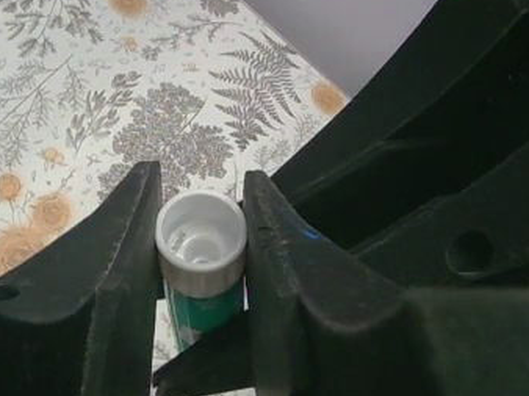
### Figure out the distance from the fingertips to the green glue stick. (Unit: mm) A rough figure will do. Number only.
26

